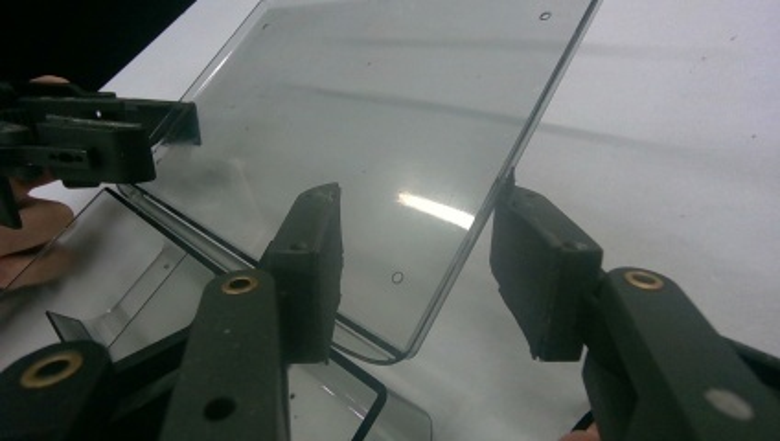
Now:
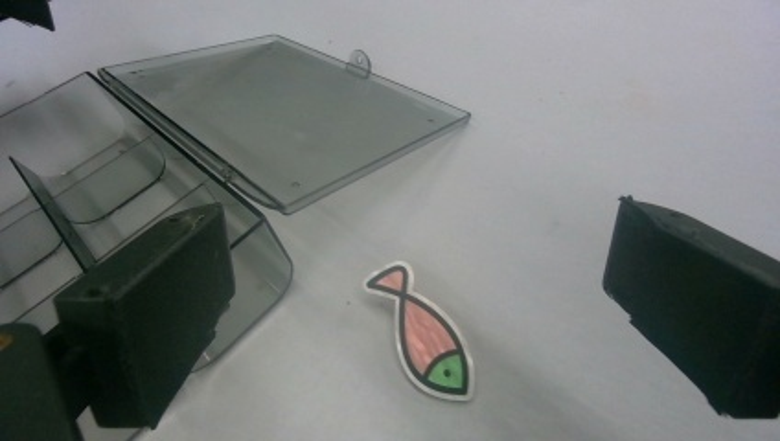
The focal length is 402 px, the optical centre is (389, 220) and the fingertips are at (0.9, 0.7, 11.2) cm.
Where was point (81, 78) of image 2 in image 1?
[101, 196]
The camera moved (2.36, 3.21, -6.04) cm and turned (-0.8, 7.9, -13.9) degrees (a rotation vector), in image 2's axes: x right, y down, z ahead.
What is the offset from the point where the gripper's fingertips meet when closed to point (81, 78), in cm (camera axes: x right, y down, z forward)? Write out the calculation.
Same point in image 1: (101, 196)
Lens distortion: small
With the camera's turn undone = (101, 196) rotated by (0.8, -7.9, 13.9) degrees = (24, 103)
Shift in x = 24 - 81 = -57 px
Pixels from centre = 24 - 389 = -365 px
Depth = (focal length * move right - pixels from centre * move ahead) / shift = (402 * 2.36 - (-365) * (-6.04)) / (-57) = (948.72 - 2204.6) / (-57) = -1255.88 / (-57) = 22.0 cm
Right of the camera ≈ -17.1 cm
Down from the camera ≈ -7.9 cm
From the fingertips = (right, down, depth) - fingertips = (-17.1, -7.9, 22.0) - (0.9, 0.7, 11.2) = (-18.0, -8.6, 10.8) cm
Would closing now pinch that exact spot? no
